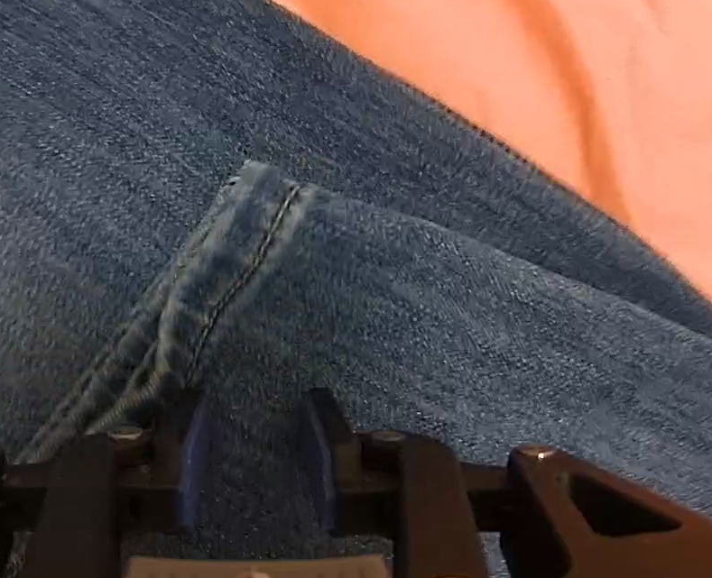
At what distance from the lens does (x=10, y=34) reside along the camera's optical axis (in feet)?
0.59

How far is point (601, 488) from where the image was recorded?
0.279ft

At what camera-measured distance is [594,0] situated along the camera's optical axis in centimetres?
28.6

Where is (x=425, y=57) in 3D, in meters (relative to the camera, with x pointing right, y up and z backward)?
(0.030, 0.092, -0.254)

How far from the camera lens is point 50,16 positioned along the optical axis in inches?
7.28

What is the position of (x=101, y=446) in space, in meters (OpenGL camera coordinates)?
(-0.037, -0.023, -0.089)

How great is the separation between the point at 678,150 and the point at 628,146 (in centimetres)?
3.1

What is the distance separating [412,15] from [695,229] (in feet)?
0.49

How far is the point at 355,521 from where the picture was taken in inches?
3.66

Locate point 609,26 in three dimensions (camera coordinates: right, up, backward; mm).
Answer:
(124, 121, -282)

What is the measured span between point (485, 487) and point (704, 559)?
0.04m

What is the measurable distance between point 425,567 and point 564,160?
0.21 metres

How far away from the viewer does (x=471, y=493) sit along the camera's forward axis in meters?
0.09

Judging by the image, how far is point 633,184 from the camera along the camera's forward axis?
0.26 metres

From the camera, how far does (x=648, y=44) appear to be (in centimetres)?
28.8

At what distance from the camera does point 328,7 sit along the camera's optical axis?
0.816ft

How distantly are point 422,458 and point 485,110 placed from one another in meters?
0.19

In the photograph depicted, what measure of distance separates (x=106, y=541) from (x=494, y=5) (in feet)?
0.88
